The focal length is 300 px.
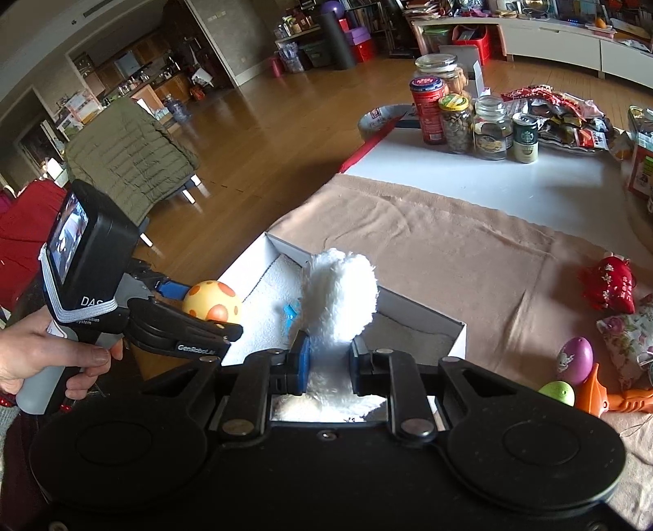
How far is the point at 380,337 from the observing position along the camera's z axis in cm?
36.9

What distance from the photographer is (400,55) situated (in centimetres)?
215.2

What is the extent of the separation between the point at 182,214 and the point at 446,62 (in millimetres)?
1597

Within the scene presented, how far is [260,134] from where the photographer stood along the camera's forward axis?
6.541 ft

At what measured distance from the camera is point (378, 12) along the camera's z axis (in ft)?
6.731

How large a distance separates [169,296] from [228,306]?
2.59 inches

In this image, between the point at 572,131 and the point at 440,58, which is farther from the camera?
the point at 440,58

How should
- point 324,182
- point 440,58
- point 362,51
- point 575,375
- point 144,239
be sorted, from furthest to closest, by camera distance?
1. point 362,51
2. point 144,239
3. point 324,182
4. point 440,58
5. point 575,375

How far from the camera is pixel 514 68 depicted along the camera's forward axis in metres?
1.395

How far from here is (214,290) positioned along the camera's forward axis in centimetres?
28.4

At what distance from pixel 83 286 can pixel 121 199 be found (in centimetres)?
154.3

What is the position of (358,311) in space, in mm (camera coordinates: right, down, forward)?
(12, 18, 126)

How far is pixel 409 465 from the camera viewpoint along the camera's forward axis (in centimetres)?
4.6

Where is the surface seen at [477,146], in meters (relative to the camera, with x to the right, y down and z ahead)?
(0.311, -0.258, 0.553)

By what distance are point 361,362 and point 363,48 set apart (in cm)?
309.4

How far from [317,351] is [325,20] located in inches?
119.51

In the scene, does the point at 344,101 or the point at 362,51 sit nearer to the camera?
the point at 344,101

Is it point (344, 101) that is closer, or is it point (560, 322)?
point (560, 322)

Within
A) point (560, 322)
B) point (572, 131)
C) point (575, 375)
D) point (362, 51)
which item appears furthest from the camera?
point (362, 51)

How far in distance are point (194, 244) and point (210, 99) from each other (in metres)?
4.057

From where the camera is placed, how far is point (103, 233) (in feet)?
0.434

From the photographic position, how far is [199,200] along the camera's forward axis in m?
1.664

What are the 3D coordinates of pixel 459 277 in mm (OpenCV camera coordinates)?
(190, 13, 417)
